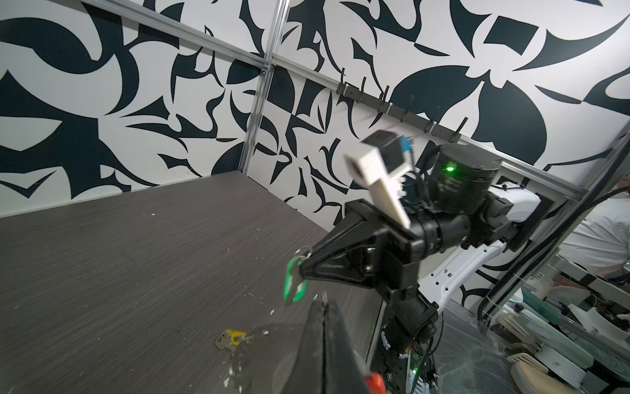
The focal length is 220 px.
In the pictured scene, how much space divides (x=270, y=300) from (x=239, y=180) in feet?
1.749

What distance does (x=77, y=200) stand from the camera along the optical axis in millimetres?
534

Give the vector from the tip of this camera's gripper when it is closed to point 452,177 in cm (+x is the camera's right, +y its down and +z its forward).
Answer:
(13.2, -6.1, 12.8)

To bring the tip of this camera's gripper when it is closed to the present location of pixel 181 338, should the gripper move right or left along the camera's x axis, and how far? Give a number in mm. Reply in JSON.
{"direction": "left", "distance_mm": 235}

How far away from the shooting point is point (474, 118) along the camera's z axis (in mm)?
623

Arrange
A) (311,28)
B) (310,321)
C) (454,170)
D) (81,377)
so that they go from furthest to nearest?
(311,28), (81,377), (454,170), (310,321)

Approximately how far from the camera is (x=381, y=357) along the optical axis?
463 millimetres

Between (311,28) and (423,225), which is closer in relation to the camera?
(423,225)

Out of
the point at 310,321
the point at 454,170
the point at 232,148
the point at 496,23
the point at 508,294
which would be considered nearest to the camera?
the point at 310,321

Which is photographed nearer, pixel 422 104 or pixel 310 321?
pixel 310 321

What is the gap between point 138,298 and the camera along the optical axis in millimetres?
390

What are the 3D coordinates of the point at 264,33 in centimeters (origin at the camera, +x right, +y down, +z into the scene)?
(-21.1, -51.6, 78.4)

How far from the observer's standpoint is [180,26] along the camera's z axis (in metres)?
0.539

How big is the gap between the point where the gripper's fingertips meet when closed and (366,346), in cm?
48.3

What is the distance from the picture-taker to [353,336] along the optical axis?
1.602 feet

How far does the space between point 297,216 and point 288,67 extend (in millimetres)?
517

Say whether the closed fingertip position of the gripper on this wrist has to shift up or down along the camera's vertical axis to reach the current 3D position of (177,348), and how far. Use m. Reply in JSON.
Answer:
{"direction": "down", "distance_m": 0.190}

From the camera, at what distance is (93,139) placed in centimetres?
51.2

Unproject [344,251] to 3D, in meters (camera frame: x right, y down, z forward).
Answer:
(0.020, 0.055, 0.207)

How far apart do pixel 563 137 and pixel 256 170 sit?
3.293ft

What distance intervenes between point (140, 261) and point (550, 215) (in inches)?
39.26

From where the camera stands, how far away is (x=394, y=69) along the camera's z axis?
2.239 feet

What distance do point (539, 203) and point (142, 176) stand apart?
95.7 centimetres

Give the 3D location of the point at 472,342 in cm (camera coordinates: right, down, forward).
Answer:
(41.0, 39.8, 60.4)

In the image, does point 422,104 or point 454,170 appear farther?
point 422,104

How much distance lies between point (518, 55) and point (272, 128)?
31.41 inches

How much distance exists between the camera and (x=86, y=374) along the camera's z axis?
0.293m
